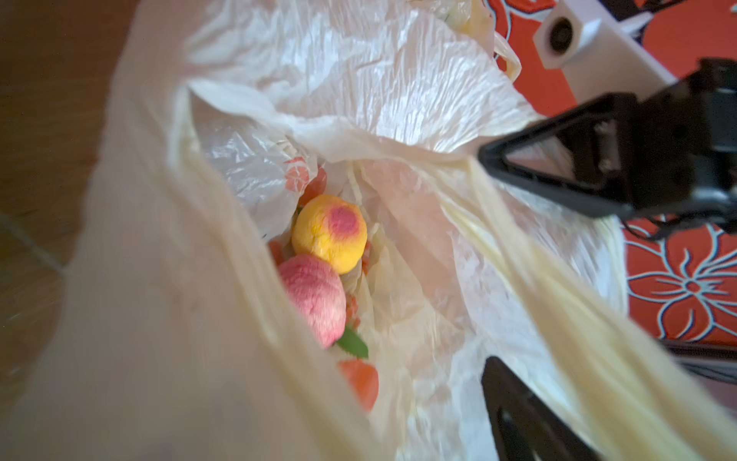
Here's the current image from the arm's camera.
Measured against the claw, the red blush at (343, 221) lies left.
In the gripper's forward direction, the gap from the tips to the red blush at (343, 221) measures 0.133 m.
